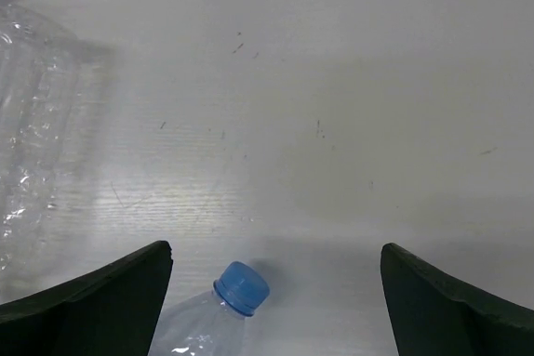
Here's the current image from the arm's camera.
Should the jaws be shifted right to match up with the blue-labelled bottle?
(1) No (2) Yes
1
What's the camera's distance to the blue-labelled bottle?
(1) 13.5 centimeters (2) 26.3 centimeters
2
